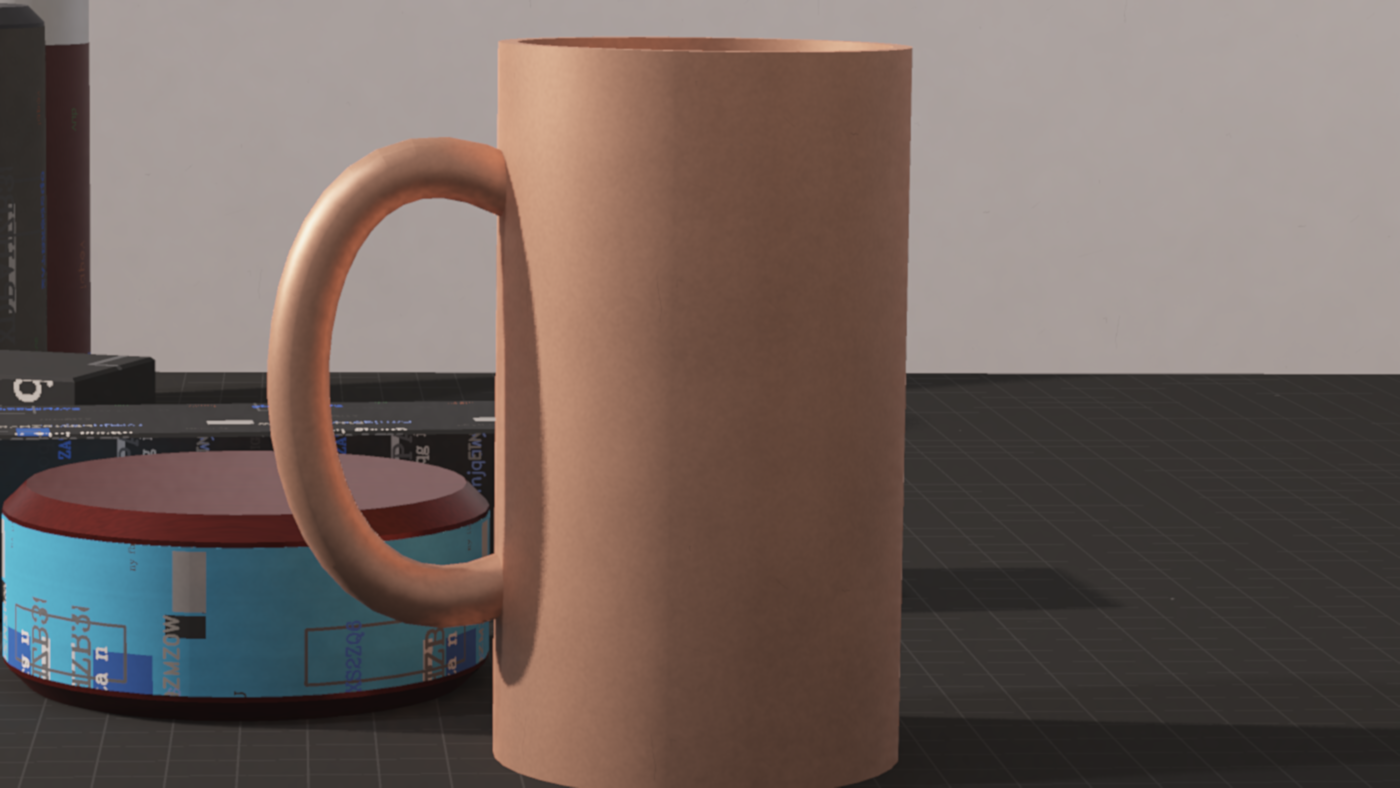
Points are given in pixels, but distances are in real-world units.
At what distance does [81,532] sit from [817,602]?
131 mm

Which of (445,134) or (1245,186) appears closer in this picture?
(1245,186)

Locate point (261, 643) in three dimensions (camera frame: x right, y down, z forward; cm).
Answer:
(-7.3, 4.1, 65.4)

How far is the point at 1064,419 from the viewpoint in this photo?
1.066 metres

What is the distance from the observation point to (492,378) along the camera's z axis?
3.741 feet

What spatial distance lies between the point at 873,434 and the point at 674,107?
0.062 meters

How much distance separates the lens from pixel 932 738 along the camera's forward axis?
65.3 centimetres

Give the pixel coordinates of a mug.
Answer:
(659, 406)

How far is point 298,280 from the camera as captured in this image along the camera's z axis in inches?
24.16

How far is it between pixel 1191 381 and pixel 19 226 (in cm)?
37.2

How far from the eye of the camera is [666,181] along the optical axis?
1.956 feet

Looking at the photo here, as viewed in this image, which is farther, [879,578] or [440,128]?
[440,128]

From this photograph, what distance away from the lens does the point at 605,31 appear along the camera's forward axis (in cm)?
322.0

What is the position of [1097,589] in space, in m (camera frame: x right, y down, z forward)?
(0.081, 0.040, 0.799)

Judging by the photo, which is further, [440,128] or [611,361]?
[440,128]

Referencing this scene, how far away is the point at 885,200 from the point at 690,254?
3.5cm

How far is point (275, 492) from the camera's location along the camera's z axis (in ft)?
2.230

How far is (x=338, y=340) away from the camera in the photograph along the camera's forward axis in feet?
10.979
